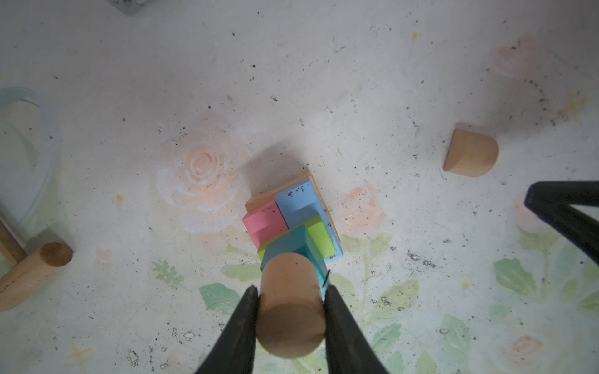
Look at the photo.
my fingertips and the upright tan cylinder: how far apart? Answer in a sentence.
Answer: It measures 1.3 cm.
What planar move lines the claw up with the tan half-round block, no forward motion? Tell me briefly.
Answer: About 14.9 cm to the right and 2.9 cm up.
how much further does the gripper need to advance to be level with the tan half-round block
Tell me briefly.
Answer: Approx. 9.9 cm.
